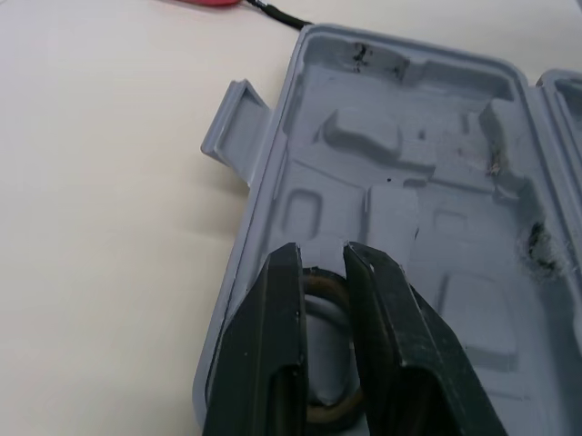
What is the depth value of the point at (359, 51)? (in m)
0.192 m, roughly.
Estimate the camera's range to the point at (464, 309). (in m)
It's roughly 0.124 m from the lens.
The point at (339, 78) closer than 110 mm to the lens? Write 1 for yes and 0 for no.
0
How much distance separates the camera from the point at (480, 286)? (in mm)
Its depth is about 130 mm.
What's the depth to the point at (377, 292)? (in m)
Its depth is about 0.070 m.
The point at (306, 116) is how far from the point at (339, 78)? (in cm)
They're about 4.1 cm apart.
